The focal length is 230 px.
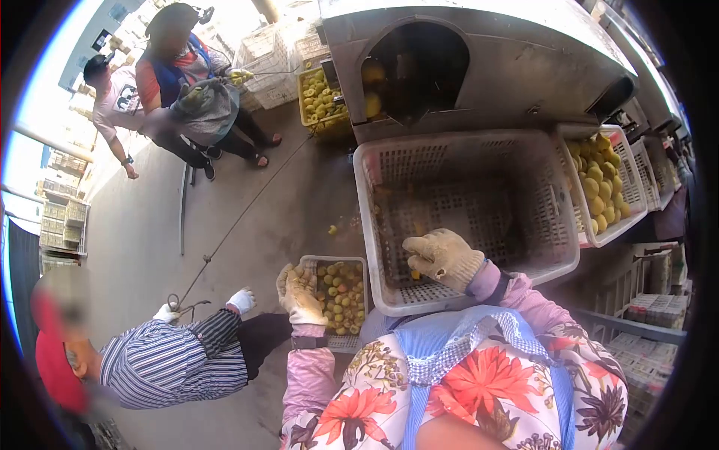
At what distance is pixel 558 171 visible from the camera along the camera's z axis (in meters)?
0.401

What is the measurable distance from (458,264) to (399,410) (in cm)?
23.9

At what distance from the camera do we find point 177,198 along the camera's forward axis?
176.4 centimetres

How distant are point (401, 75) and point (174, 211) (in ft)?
7.339

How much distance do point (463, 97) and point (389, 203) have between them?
0.406m

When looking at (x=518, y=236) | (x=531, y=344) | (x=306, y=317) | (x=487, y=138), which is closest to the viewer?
(x=531, y=344)

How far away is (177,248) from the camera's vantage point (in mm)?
1679

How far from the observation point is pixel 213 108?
102.2 centimetres

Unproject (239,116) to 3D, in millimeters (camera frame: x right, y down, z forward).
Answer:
(-826, -817, 1420)

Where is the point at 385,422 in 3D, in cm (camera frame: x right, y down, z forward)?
(3.0, 17.5, 14.9)

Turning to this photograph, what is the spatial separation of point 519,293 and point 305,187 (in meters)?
1.483

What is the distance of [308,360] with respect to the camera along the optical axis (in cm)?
34.3

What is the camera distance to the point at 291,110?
69.73 inches

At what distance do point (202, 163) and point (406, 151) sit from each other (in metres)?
1.932

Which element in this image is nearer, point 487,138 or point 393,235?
point 487,138

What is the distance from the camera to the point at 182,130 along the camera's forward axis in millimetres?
943

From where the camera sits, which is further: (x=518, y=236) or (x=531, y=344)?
(x=518, y=236)

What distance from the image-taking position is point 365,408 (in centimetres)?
18.0

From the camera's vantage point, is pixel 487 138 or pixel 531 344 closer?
pixel 531 344

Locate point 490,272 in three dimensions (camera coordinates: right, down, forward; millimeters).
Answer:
(221, 72, 316)

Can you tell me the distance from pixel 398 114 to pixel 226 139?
5.757 ft

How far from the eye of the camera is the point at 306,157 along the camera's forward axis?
5.221 feet

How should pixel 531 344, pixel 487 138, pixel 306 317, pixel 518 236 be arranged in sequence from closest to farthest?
pixel 531 344 → pixel 306 317 → pixel 487 138 → pixel 518 236
